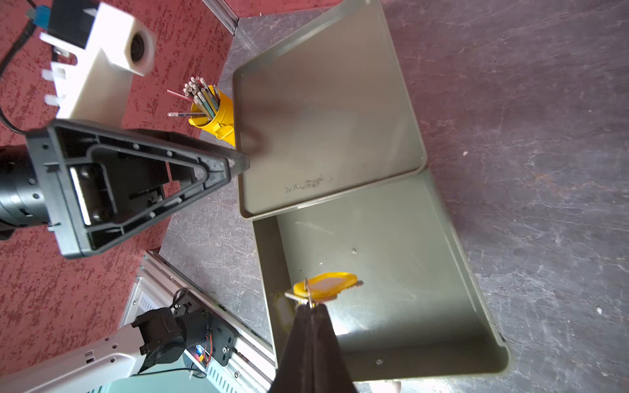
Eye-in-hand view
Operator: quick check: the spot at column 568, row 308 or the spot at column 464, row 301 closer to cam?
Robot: spot at column 464, row 301
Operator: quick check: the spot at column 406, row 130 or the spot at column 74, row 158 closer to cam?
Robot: spot at column 74, row 158
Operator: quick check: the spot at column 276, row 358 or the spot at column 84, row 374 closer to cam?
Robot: spot at column 276, row 358
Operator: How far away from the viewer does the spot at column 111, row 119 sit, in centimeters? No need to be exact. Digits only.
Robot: 16
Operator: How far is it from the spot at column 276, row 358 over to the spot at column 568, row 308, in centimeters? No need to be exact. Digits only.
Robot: 36
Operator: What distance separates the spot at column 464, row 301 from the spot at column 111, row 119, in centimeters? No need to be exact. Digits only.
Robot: 33
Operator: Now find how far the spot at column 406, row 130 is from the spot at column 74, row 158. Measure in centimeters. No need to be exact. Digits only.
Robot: 22
